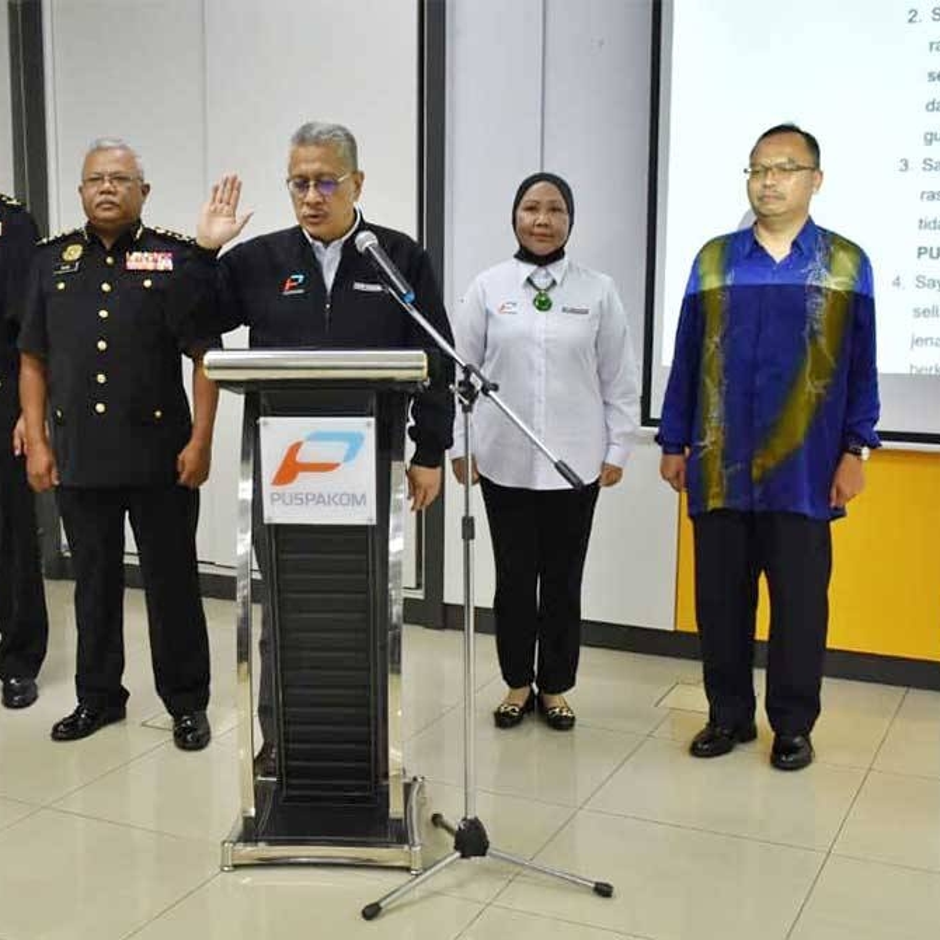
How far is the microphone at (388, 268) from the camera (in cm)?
245.7
